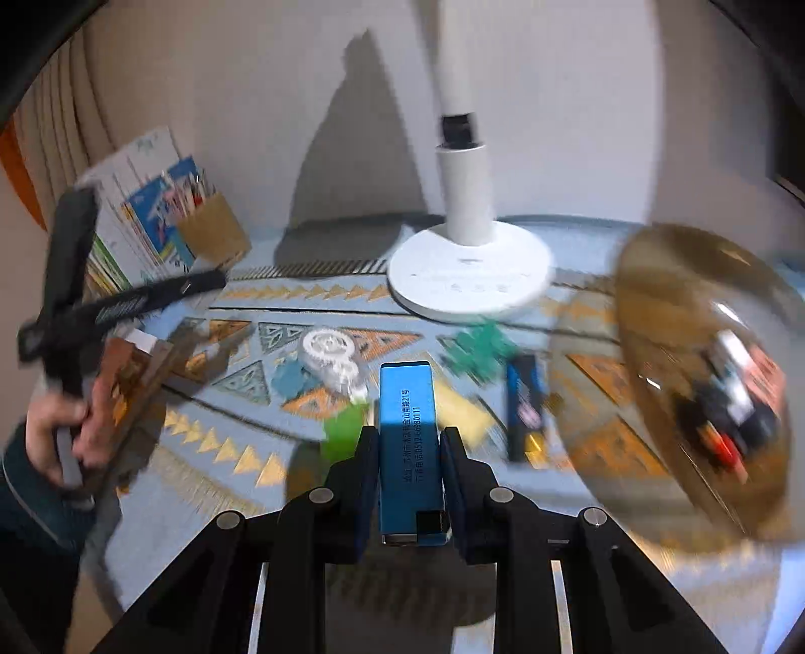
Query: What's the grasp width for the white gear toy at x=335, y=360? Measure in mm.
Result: Approx. 39 millimetres.
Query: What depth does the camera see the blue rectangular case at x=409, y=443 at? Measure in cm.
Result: Approx. 10.8 centimetres.
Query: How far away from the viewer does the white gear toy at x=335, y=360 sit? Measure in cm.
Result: Approx. 22.2 centimetres.
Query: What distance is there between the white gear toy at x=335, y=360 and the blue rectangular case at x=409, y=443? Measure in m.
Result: Approx. 0.128 metres.
